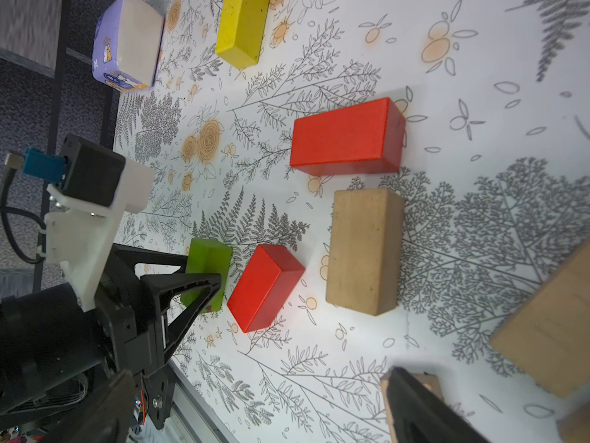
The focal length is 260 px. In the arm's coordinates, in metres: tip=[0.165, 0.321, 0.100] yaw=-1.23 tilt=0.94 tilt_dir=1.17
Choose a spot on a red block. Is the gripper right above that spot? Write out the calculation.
Red block: pixel (264, 287)
Where the gripper would land: (364, 336)
Gap right in the picture ~ -0.057 m
Gap up in the picture ~ 0.025 m
Picture right, in the arm's axes = (cos(yaw), sin(yaw)) = (cos(-1.23), sin(-1.23)) = (0.334, -0.942)
Picture up, in the arm's axes = (-sin(yaw), cos(yaw)) = (0.942, 0.334)
Move = gap right * picture right + gap up * picture up = -0.057 * (0.334, -0.942) + 0.025 * (0.942, 0.334) = (0.005, 0.062) m
Goal = tip + move = (0.165, 0.321) + (0.005, 0.062) = (0.170, 0.383) m
Length of the move = sqrt(0.005**2 + 0.062**2) = 0.062 m
Lined up (within 0.02 m)? 0.062 >= 0.02, so no
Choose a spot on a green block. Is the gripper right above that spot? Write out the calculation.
Green block: pixel (212, 254)
Where the gripper would land: (364, 336)
Gap right in the picture ~ -0.125 m
Gap up in the picture ~ 0.049 m
Picture right, in the arm's axes = (cos(yaw), sin(yaw)) = (cos(-1.23), sin(-1.23)) = (0.334, -0.942)
Picture up, in the arm's axes = (-sin(yaw), cos(yaw)) = (0.942, 0.334)
Move = gap right * picture right + gap up * picture up = -0.125 * (0.334, -0.942) + 0.049 * (0.942, 0.334) = (0.004, 0.134) m
Goal = tip + move = (0.165, 0.321) + (0.004, 0.134) = (0.169, 0.455) m
Length of the move = sqrt(0.004**2 + 0.134**2) = 0.134 m
Lined up (within 0.02 m)? 0.134 >= 0.02, so no
